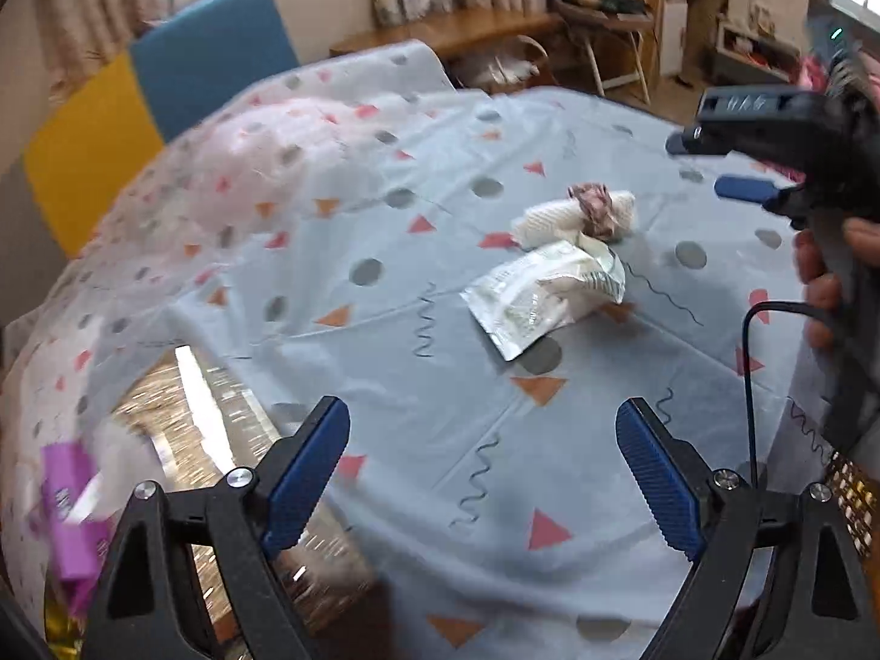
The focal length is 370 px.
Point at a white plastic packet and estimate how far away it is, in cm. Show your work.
Location: (553, 286)
Opposite edges: (528, 254), (565, 325)
Apparent size = √((565 - 528)² + (325 - 254)²) = 80 px
True size ≈ 5.9 cm
Distance = focal length × true size / apparent size = 370 × 5.9 / 80 = 27.3 cm
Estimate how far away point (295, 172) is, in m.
0.376
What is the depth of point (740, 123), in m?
0.129
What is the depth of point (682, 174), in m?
0.365
